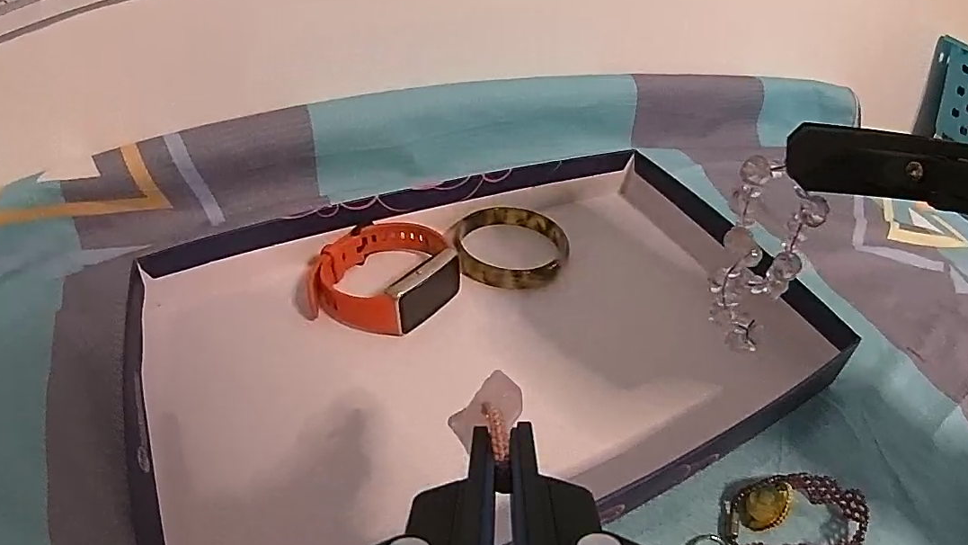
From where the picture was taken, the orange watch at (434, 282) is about 9.6 inches away.
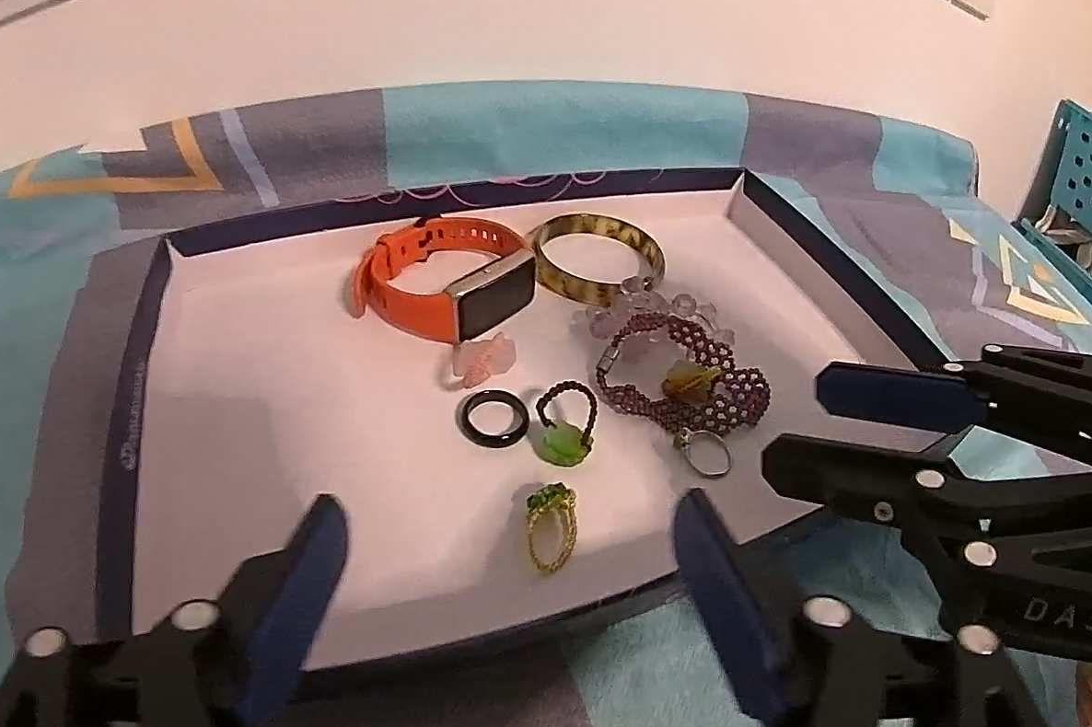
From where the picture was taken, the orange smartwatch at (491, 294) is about 8.2 inches away.
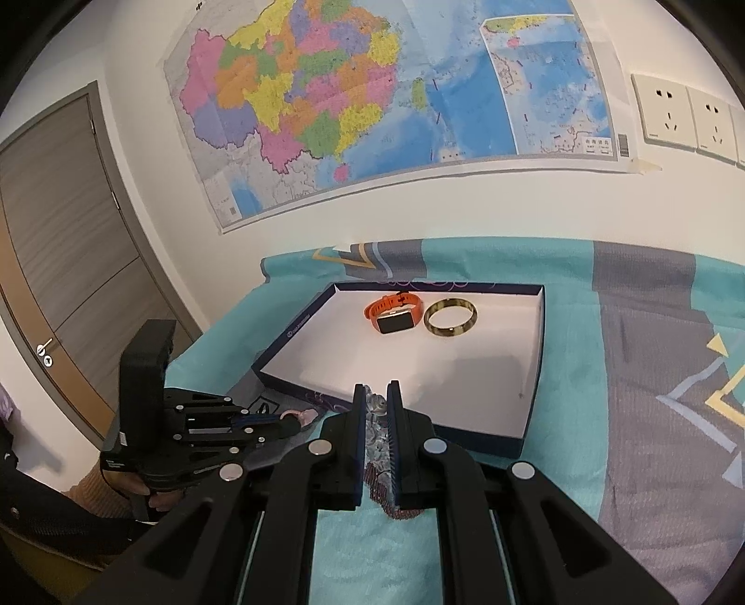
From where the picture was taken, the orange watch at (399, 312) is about 12.7 inches away.
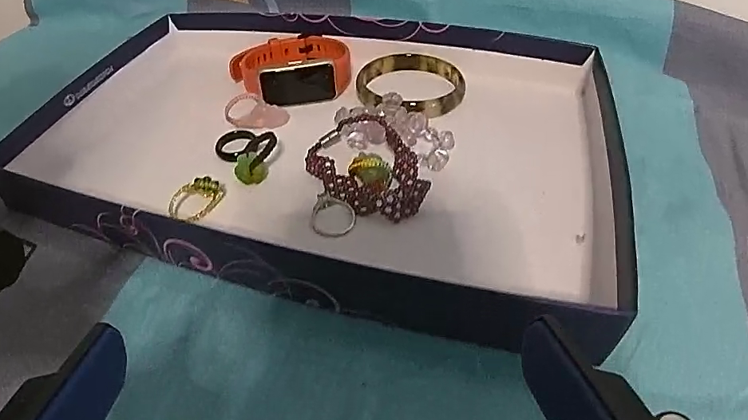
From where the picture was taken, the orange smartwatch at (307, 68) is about 10.2 inches away.
